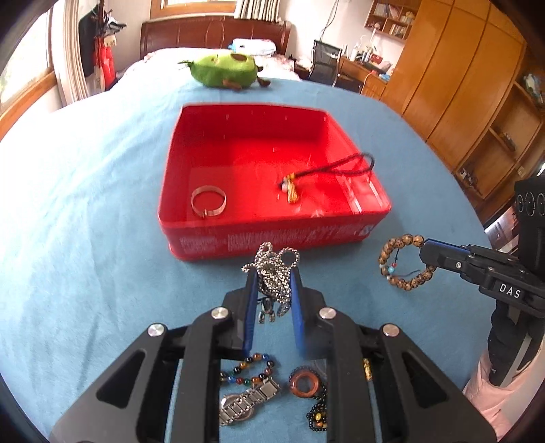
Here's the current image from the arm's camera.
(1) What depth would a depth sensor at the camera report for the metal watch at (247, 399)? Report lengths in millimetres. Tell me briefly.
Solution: Roughly 140 mm from the viewpoint.
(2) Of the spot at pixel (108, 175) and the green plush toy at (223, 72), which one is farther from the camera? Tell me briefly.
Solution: The green plush toy at (223, 72) is further.
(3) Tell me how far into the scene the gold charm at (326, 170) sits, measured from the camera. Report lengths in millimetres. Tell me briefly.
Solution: 296 mm from the camera.
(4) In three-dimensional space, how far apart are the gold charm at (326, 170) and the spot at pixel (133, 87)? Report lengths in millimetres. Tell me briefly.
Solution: ~639 mm
